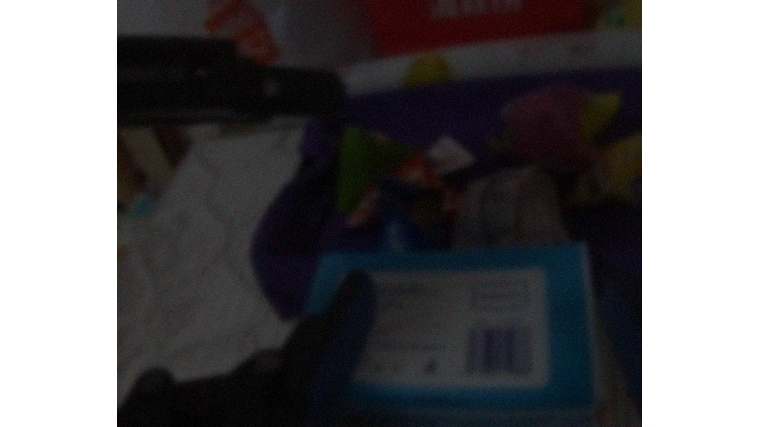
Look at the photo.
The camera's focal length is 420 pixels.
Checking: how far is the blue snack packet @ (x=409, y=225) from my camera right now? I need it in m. 0.284 m
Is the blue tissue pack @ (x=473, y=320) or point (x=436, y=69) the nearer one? the blue tissue pack @ (x=473, y=320)
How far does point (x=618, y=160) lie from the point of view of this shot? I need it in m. 0.239 m
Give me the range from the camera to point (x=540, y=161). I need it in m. 0.280 m
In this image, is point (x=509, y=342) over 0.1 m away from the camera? yes
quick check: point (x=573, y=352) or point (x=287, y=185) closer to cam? point (x=573, y=352)
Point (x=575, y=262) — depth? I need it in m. 0.193 m
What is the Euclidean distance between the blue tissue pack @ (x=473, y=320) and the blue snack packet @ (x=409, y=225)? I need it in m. 0.104 m
